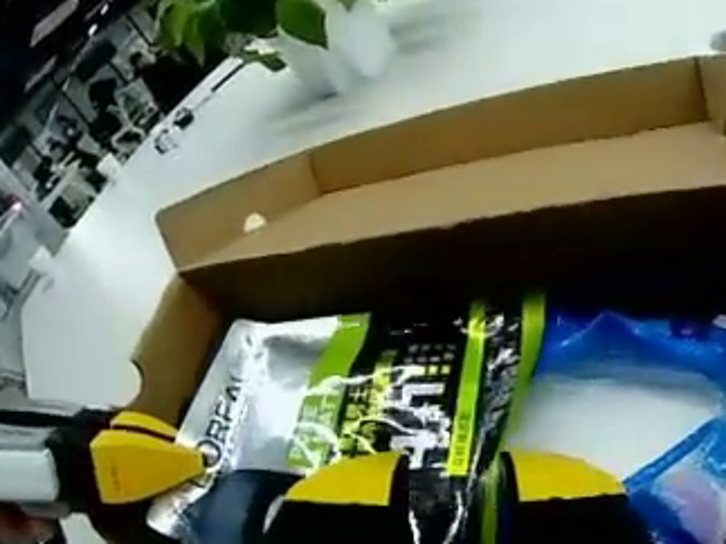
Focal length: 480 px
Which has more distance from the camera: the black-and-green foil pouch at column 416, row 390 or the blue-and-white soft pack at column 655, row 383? black-and-green foil pouch
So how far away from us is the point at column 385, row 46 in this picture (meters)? 0.579
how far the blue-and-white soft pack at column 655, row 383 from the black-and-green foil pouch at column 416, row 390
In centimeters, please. 8.0
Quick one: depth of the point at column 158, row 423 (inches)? 7.9
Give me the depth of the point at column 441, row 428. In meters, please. 0.147
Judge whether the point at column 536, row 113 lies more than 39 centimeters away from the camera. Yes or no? No.
